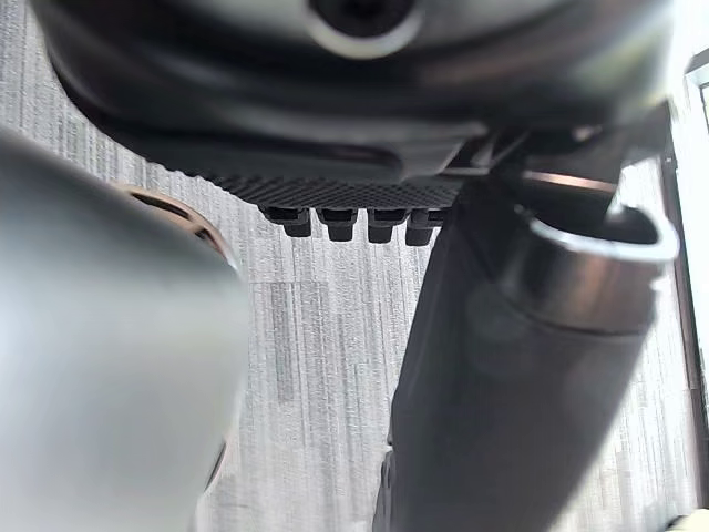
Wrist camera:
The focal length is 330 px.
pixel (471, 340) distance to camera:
5.4 cm
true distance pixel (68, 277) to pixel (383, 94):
13.0 cm
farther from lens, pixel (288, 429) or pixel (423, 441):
Pixel (288, 429)
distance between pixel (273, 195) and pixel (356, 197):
2.1 cm
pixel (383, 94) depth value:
4.5 cm
